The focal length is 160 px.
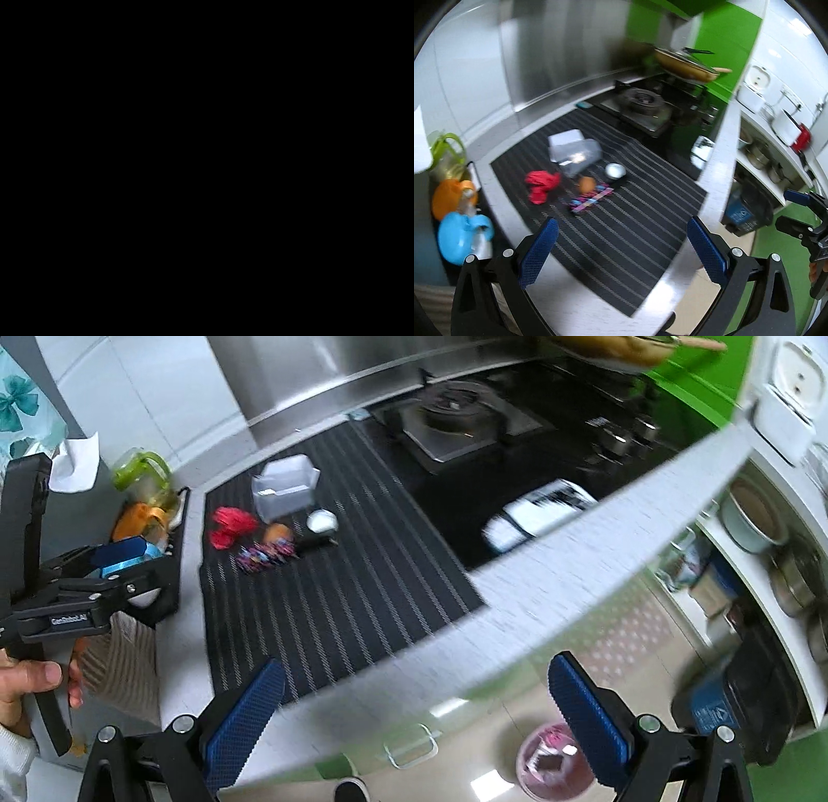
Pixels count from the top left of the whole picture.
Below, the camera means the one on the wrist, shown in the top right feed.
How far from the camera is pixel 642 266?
225mm

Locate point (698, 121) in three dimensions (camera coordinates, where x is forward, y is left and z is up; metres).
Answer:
(0.490, -0.269, 0.188)

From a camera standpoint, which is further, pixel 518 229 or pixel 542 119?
pixel 542 119

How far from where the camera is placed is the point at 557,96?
408mm

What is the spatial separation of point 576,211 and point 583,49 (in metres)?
0.46

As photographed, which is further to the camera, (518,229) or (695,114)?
(695,114)

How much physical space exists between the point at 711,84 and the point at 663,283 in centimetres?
107.6

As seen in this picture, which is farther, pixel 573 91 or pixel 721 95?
pixel 721 95

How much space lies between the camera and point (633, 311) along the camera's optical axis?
177 mm

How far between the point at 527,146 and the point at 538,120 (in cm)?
10.4

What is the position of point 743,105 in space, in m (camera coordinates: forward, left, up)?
(0.802, -0.854, 0.496)

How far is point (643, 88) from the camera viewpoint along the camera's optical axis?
1.918ft

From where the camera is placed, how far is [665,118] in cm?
44.7

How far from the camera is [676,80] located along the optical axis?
2.208 feet

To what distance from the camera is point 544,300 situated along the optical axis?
166mm

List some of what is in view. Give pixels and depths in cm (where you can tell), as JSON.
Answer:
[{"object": "gas hob", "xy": [642, 103], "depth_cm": 42.5}, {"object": "lidded pan", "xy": [683, 64], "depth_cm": 48.5}, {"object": "black striped mat", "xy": [621, 220], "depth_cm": 26.7}, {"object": "colourful striped packet", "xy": [592, 200], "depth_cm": 25.8}, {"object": "clear plastic container", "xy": [577, 155]}, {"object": "crumpled red wrapper", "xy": [540, 186], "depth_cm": 25.0}]

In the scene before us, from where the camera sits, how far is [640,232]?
258 mm

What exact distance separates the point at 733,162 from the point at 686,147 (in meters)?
0.18
